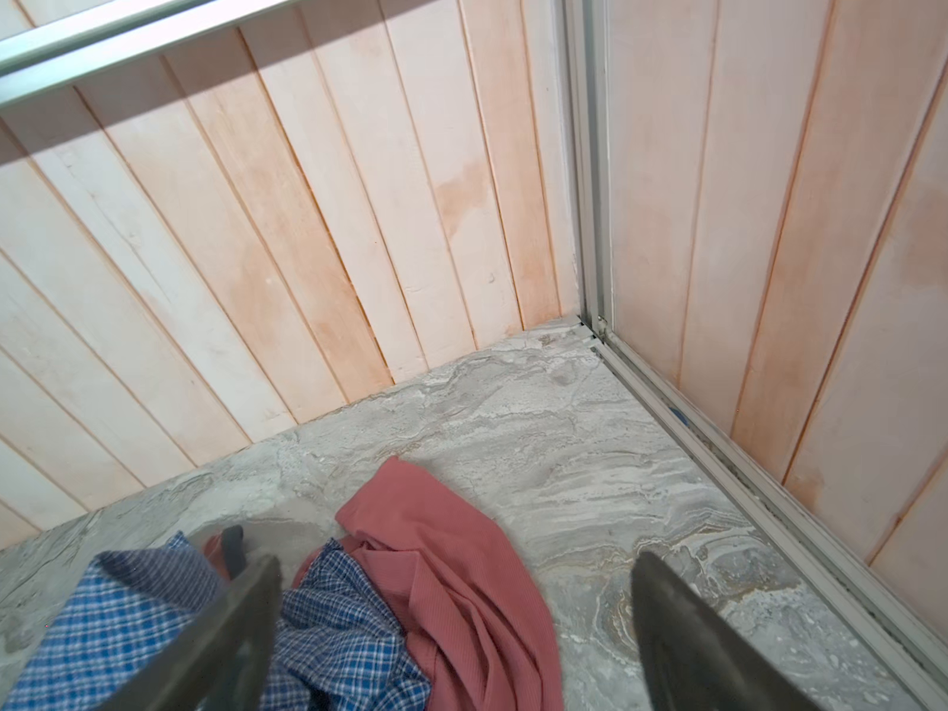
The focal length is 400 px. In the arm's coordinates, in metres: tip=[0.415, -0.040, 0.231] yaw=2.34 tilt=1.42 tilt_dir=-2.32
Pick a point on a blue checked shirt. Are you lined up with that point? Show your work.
Blue checked shirt: pixel (117, 617)
Spot straight below the gripper: below the picture
Error right in the picture ≈ -0.174 m
Error up in the picture ≈ 0.033 m
Picture right, in the arm's axes = (cos(yaw), sin(yaw)) = (cos(2.34), sin(2.34)) = (-0.696, 0.718)
Picture up, in the arm's axes = (-sin(yaw), cos(yaw)) = (-0.718, -0.696)
Move = error right × picture right + error up × picture up = -0.174 × (-0.696, 0.718) + 0.033 × (-0.718, -0.696) = (0.097, -0.148) m
Target = tip + move = (0.415, -0.040) + (0.097, -0.148) = (0.512, -0.188) m
Distance to move = √(0.097² + (-0.148)²) = 0.177 m
Lined up (within 0.02 m)? 0.177 ≥ 0.02, so no
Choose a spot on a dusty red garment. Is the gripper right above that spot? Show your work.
Dusty red garment: pixel (455, 589)
Spot straight below the gripper: below the picture
Error right in the picture ≈ -0.053 m
Error up in the picture ≈ 0.080 m
Picture right, in the arm's axes = (cos(yaw), sin(yaw)) = (cos(2.34), sin(2.34)) = (-0.696, 0.718)
Picture up, in the arm's axes = (-sin(yaw), cos(yaw)) = (-0.718, -0.696)
Move = error right × picture right + error up × picture up = -0.053 × (-0.696, 0.718) + 0.080 × (-0.718, -0.696) = (-0.021, -0.094) m
Target = tip + move = (0.415, -0.040) + (-0.021, -0.094) = (0.394, -0.134) m
Distance to move = √((-0.021)² + (-0.094)²) = 0.096 m
Lined up (within 0.02 m)? 0.096 ≥ 0.02, so no
